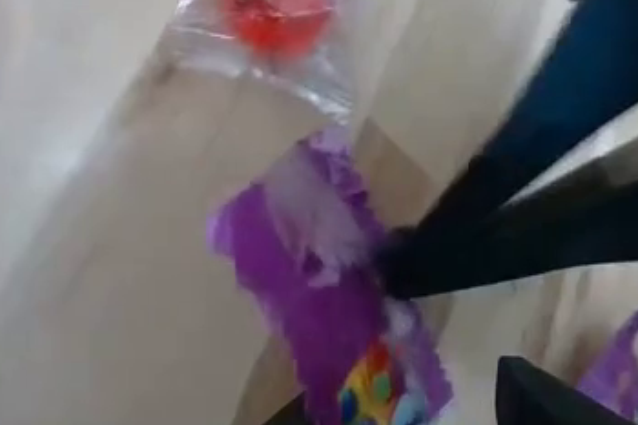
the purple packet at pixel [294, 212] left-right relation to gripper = left
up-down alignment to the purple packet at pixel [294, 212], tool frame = 28 mm up
